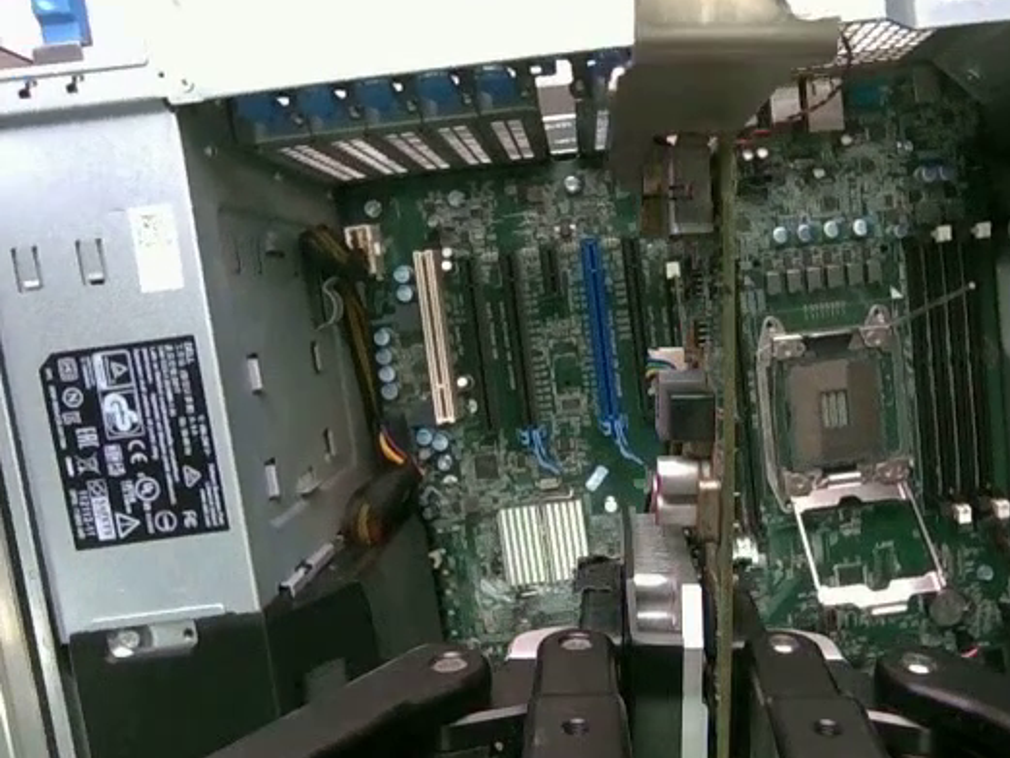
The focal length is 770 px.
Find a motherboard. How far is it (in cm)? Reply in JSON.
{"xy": [536, 326], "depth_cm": 38.8}
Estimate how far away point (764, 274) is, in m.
0.389
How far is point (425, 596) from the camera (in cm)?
35.8
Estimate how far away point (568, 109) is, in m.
0.288
